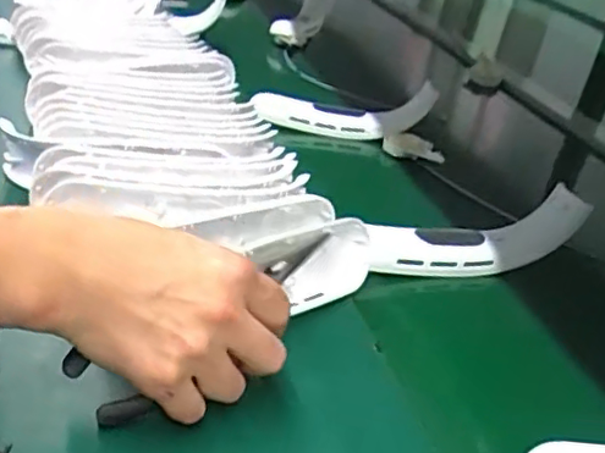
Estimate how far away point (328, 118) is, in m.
0.76
